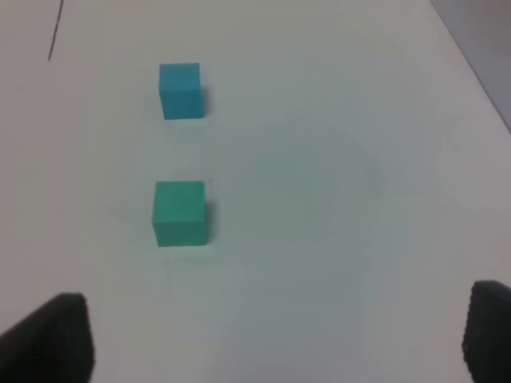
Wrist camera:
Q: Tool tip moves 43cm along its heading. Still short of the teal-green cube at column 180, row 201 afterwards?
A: Nope
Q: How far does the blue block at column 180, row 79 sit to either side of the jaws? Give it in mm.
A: Left: 67mm
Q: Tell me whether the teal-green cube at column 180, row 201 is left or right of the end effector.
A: Left
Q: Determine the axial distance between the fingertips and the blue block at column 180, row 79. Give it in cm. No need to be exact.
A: Around 39cm
